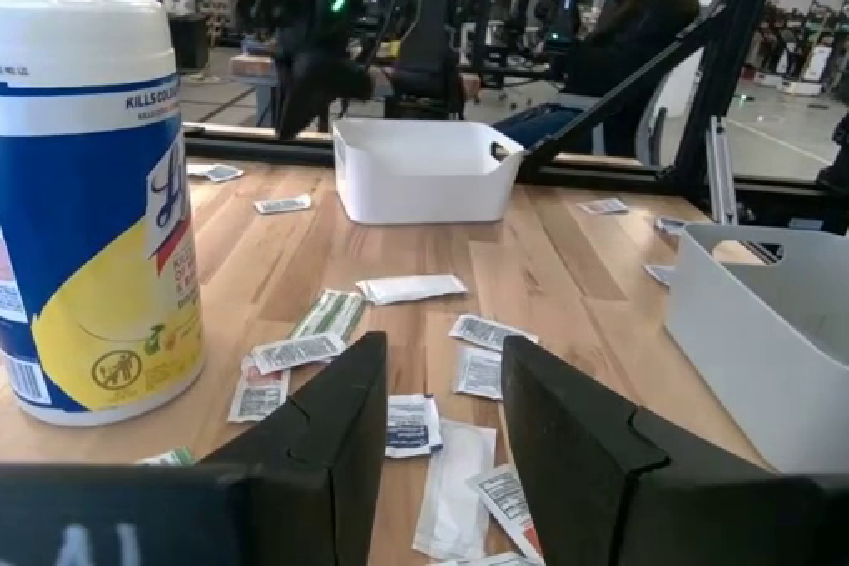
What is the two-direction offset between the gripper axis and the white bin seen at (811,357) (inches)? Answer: Shift 7.6 in right and 3.1 in down.
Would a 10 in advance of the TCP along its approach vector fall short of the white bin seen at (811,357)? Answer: no
